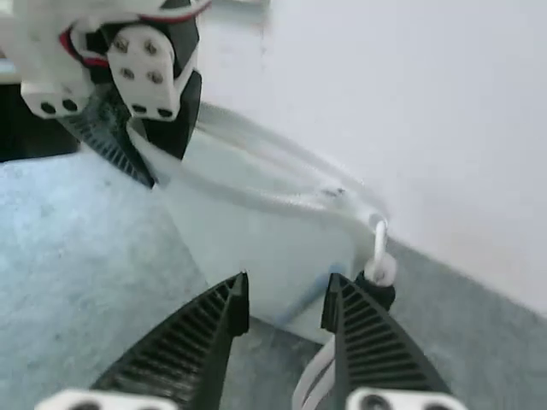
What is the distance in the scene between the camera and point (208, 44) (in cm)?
58.2

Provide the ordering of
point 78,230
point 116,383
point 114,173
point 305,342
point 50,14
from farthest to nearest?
point 114,173 > point 78,230 > point 305,342 > point 50,14 > point 116,383

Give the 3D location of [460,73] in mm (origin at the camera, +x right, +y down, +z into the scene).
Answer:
(165, -123, 359)

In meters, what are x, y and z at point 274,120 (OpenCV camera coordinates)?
(-0.010, -0.116, 0.525)

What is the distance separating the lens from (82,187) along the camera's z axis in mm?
447

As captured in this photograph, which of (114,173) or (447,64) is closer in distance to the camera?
(447,64)

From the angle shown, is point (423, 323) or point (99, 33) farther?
point (423, 323)

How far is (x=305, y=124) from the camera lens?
493mm

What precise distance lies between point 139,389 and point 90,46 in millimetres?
123

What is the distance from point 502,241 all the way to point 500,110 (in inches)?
4.93

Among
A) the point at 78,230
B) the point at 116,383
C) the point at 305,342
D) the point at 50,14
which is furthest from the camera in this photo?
the point at 78,230

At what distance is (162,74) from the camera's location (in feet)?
0.495

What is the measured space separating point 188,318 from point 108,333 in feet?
0.718

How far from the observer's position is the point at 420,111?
1.285 ft

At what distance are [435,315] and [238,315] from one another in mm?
288

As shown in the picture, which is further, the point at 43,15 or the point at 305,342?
the point at 305,342

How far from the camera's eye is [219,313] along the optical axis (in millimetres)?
105

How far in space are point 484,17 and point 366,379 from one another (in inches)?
14.17

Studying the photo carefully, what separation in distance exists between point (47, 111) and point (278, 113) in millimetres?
376

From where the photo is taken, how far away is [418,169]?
0.410 m

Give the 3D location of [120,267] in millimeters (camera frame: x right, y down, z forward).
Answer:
(-144, 55, 343)

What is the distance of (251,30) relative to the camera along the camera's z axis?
20.37 inches

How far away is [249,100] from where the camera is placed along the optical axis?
0.550 m
